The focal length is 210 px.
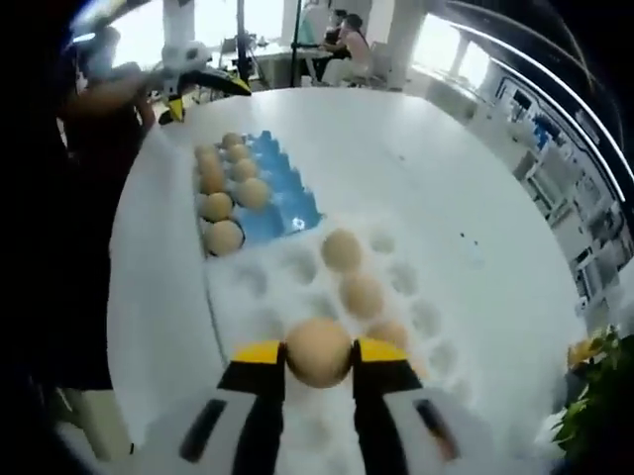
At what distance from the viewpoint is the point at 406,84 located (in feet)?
7.782

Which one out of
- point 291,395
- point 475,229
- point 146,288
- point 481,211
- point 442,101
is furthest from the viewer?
point 442,101

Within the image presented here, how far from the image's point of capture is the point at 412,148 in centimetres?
42.0

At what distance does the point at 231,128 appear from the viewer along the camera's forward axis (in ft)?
1.300

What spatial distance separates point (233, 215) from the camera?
0.731 ft

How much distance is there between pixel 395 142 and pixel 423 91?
2964 millimetres

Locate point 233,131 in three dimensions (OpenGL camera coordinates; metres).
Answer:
(-0.191, 0.251, -0.387)

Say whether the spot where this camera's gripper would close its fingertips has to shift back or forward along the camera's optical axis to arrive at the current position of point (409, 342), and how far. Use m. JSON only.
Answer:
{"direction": "forward", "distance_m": 0.045}

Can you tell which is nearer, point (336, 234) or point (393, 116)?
point (336, 234)

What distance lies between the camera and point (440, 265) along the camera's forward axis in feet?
0.837

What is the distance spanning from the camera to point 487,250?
0.930 feet

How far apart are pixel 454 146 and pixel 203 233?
669 mm

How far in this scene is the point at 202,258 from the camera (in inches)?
8.87

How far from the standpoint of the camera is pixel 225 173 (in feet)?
0.822

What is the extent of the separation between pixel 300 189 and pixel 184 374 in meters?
0.265

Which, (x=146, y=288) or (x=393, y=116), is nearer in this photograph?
(x=146, y=288)

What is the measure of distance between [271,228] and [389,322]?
0.156 meters

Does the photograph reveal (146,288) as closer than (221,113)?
Yes

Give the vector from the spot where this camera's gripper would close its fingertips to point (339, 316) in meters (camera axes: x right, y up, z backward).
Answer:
(0.007, -0.011, -0.055)

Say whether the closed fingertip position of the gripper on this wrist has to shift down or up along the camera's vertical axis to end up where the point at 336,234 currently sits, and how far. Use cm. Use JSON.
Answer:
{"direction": "up", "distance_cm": 6.5}

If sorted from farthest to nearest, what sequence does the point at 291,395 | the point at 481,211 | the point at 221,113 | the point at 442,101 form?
the point at 442,101 > the point at 221,113 > the point at 481,211 > the point at 291,395

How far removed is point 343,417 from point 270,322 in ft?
0.378

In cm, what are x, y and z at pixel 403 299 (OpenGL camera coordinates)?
(8.8, -5.8, -20.1)

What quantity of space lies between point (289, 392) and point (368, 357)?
11.6cm

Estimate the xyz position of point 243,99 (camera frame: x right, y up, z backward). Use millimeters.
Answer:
(-239, 454, -508)

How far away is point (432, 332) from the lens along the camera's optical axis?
0.613ft

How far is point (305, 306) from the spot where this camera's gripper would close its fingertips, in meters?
0.064
